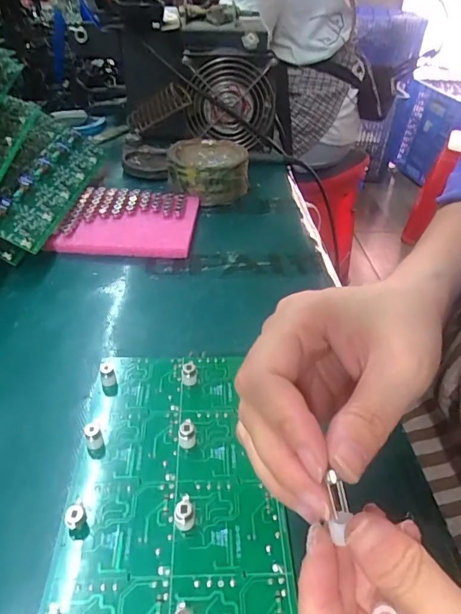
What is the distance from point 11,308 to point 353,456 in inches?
11.54

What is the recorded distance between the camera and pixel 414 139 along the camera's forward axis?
205.7 cm

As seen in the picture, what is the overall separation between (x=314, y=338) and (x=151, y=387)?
13.9cm

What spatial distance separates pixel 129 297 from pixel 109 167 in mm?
261

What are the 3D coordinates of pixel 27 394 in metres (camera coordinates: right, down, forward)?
(-0.129, 0.056, 0.292)

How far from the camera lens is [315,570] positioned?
0.156m

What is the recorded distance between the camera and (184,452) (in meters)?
0.255

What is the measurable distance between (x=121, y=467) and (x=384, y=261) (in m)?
1.562

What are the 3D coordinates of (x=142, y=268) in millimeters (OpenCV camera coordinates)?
(-78, -35, 406)

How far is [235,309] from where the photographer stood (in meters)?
0.371

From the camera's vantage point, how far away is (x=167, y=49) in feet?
1.837

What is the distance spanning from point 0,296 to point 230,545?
0.265 m

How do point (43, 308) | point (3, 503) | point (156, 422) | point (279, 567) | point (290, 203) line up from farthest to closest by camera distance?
point (290, 203), point (43, 308), point (156, 422), point (3, 503), point (279, 567)

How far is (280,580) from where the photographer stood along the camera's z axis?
0.204 meters

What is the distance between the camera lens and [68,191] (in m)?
0.457

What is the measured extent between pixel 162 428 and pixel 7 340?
0.467ft

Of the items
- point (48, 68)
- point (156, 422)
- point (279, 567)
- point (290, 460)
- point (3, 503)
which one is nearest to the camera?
point (290, 460)

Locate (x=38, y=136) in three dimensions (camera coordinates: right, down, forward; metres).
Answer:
(-0.202, -0.180, 0.483)

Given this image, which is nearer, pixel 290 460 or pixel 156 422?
pixel 290 460

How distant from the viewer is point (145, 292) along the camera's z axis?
377mm

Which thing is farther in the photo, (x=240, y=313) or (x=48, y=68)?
(x=48, y=68)

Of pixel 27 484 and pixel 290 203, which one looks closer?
pixel 27 484

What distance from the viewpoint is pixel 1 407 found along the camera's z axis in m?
0.282
